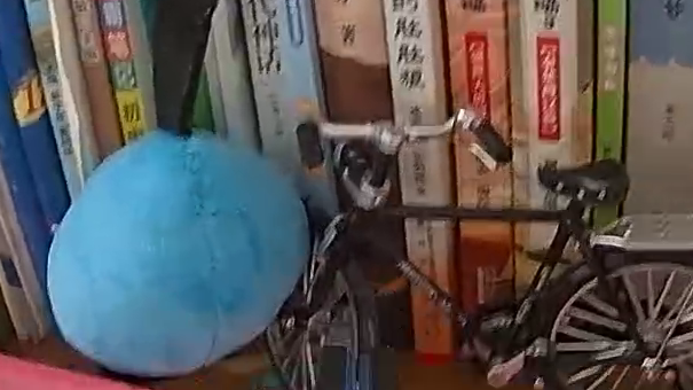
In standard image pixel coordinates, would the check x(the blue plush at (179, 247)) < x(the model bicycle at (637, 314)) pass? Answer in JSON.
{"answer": "yes"}
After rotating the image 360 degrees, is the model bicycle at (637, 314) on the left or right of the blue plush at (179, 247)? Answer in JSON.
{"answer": "right"}
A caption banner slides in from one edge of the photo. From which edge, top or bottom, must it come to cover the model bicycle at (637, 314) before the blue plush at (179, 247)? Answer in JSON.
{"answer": "bottom"}
